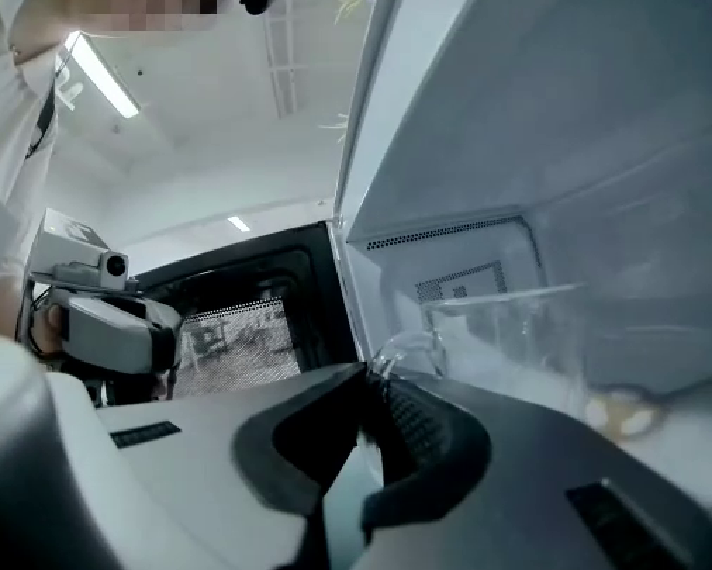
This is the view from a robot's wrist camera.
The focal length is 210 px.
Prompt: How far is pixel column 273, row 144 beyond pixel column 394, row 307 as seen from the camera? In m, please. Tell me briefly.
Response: Roughly 2.072 m.

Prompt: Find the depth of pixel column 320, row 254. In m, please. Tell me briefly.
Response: 0.214 m from the camera.

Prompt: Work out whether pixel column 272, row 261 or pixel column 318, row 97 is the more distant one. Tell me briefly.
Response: It's pixel column 318, row 97.

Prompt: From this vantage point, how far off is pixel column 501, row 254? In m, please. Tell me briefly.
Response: I'd say 0.231 m.

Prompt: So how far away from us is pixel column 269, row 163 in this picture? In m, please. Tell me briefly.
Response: Pixel column 269, row 163 sits about 2.403 m away.

